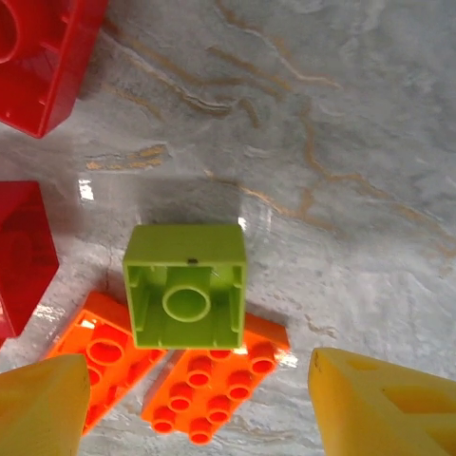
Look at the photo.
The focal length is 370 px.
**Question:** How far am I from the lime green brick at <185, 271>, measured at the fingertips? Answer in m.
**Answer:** Estimated at 0.025m.

